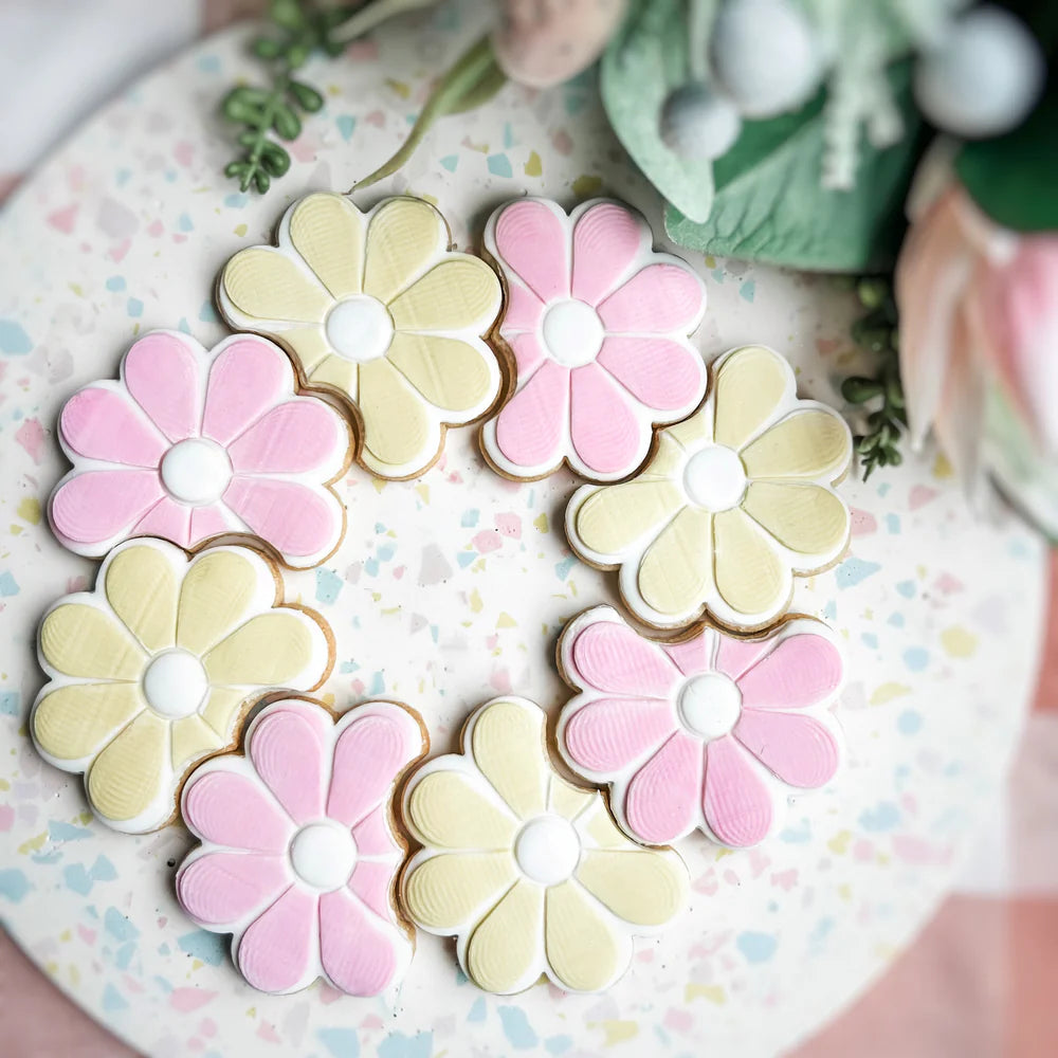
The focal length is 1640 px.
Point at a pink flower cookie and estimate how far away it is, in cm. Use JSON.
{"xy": [202, 452], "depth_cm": 39.6}
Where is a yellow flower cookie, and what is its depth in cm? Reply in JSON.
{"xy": [529, 863], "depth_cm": 39.6}
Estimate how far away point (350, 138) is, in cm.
40.7
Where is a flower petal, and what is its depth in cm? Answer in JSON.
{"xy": [457, 888], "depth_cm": 39.4}
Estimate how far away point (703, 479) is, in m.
0.404
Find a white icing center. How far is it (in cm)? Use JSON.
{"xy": [547, 850], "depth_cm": 39.6}
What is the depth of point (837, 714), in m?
0.415
